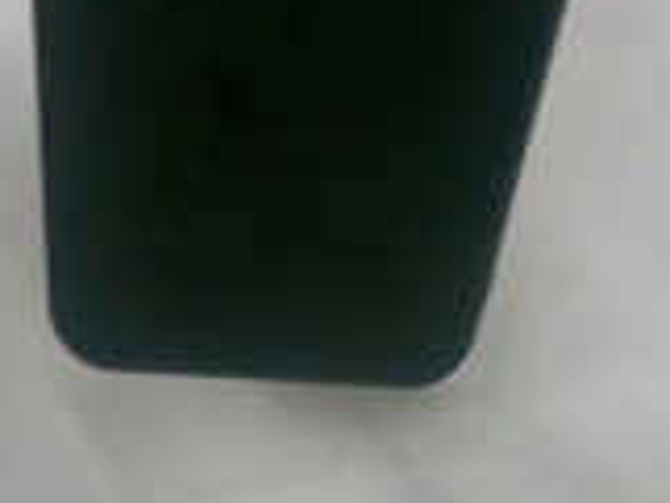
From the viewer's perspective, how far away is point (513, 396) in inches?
7.39

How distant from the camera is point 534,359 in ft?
0.629

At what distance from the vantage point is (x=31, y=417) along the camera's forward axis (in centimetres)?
21.0

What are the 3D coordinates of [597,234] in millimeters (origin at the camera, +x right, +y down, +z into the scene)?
(55, -3, 206)

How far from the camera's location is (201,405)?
7.97 inches

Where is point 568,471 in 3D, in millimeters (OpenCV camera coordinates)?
(44, 42, 177)

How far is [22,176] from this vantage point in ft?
0.850

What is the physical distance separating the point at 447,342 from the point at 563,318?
39 millimetres

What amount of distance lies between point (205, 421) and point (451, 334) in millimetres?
64

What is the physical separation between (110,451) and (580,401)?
10.2cm

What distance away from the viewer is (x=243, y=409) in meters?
0.200

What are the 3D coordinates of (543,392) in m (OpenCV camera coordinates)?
(0.041, 0.029, 0.187)

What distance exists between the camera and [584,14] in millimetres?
244

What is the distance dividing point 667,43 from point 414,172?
0.111 meters

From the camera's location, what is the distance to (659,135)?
0.217 meters

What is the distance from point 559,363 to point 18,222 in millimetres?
150

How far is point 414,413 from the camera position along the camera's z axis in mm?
190
